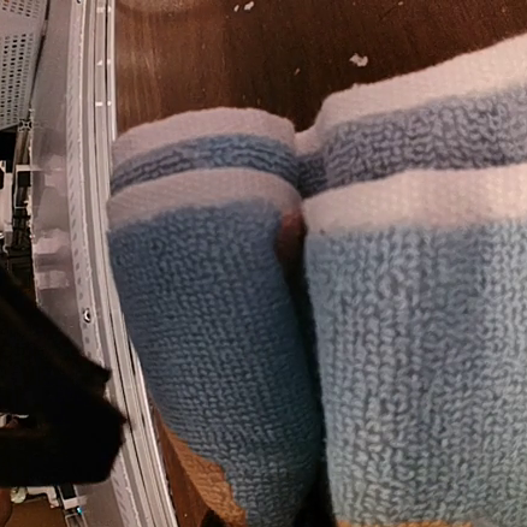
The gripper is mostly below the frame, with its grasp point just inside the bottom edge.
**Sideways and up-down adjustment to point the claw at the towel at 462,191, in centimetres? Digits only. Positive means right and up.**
(+2.2, +8.0)

